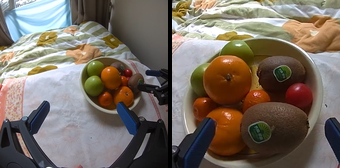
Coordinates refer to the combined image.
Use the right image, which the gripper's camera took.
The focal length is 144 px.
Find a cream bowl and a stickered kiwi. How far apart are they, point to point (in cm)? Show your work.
Cream bowl: at (319, 79), depth: about 16.5 cm
Stickered kiwi: at (281, 73), depth: about 16.9 cm
Difference in the image plane: about 4.6 cm
Depth difference = 16.9 - 16.5 = 0.4 cm
Total distance = sqrt(difference in the image plane^2 + depth difference^2) = sqrt(4.6^2 + 0.4^2) = 4.6 cm
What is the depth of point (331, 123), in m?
0.099
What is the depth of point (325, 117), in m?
0.170
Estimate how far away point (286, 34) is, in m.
0.548
